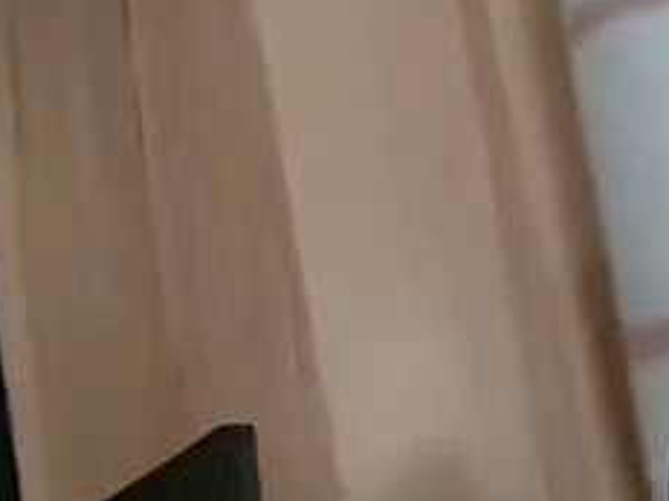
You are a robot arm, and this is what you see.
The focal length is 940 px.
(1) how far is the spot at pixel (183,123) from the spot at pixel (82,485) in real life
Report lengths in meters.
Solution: About 0.065 m.
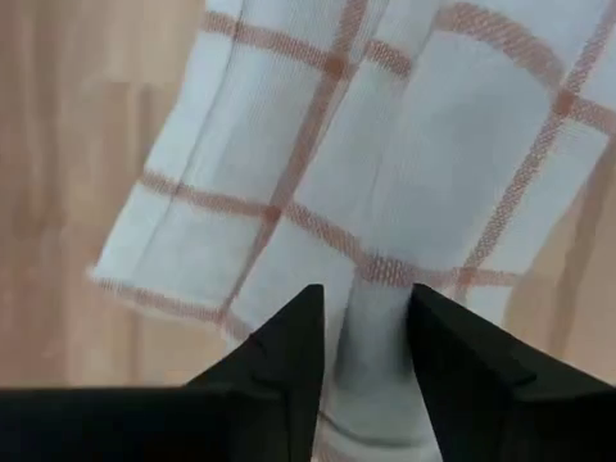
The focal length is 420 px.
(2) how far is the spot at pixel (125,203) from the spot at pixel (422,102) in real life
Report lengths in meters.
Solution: About 0.116 m.
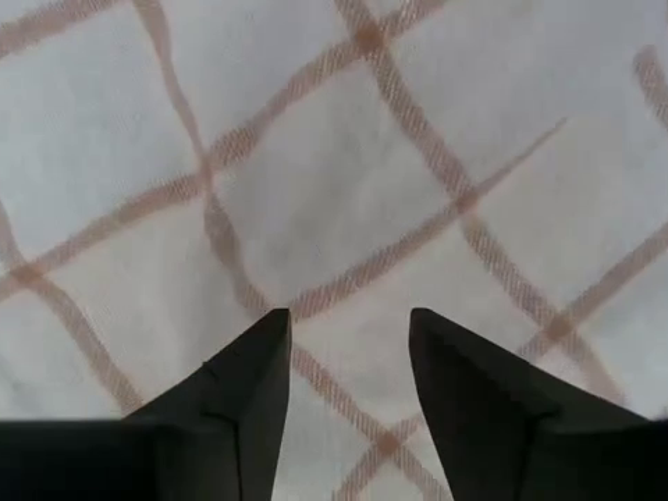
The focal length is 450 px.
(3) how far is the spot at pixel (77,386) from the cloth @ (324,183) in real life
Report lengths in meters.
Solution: About 0.102 m.
